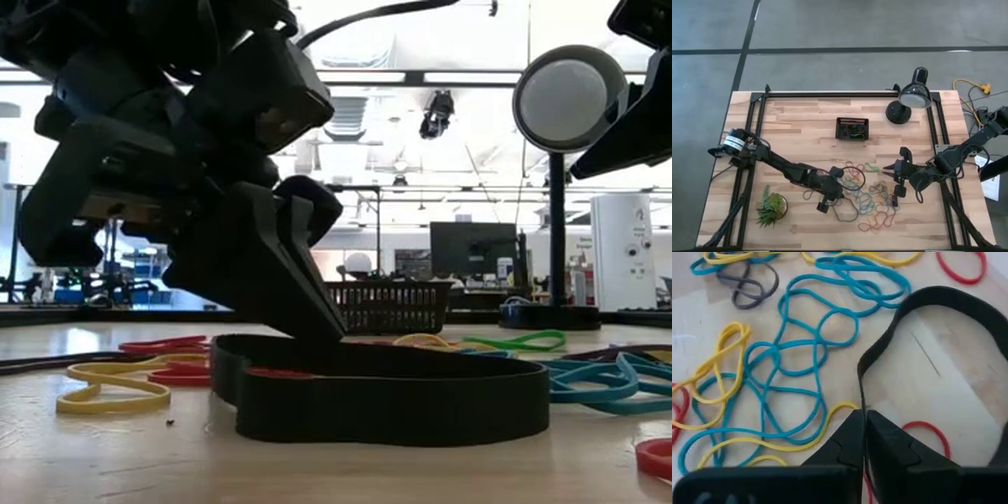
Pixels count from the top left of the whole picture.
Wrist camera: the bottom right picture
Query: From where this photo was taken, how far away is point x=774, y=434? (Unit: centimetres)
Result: About 12.1cm.
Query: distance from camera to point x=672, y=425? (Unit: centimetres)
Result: About 13.1cm.
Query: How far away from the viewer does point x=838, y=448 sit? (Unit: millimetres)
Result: About 67mm.
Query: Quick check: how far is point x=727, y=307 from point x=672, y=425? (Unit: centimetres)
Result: About 9.0cm.
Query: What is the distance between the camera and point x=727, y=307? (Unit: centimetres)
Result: About 17.0cm.
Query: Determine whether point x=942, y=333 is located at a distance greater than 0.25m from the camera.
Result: No.
